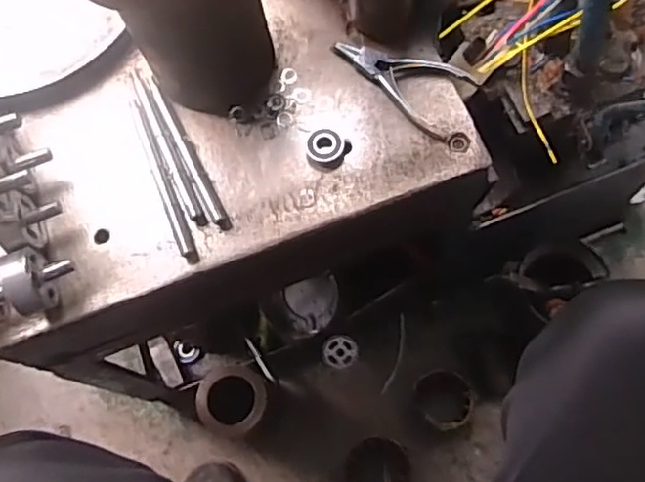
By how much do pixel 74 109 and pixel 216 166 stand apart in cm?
14.9

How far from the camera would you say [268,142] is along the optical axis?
57.0 cm

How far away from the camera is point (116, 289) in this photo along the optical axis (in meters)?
0.537

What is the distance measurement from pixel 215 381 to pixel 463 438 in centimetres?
35.6

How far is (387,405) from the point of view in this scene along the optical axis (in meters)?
0.909

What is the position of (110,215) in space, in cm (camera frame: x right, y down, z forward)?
(-18.5, -2.3, 56.2)

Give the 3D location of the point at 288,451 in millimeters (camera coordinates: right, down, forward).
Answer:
(-47, 299, 898)

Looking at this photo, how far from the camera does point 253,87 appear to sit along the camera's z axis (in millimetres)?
589

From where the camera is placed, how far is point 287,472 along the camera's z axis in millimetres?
889

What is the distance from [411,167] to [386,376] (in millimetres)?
454

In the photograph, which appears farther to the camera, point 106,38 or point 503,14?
point 503,14

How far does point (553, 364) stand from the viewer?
1.588 feet

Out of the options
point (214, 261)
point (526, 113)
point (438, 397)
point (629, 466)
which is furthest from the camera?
point (438, 397)

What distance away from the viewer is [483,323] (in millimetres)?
936

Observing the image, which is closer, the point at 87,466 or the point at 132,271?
the point at 87,466

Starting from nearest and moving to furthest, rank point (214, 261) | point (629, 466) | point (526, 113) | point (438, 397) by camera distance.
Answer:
point (629, 466) < point (214, 261) < point (526, 113) < point (438, 397)

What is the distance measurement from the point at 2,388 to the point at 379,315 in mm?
562

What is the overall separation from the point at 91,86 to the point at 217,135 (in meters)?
0.135

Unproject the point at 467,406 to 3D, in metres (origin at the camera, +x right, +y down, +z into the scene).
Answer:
(0.199, 0.227, 0.851)

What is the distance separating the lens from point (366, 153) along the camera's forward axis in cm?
55.9

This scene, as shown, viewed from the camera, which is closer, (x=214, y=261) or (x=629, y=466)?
(x=629, y=466)

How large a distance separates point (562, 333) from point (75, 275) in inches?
15.92

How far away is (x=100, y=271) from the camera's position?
0.544m
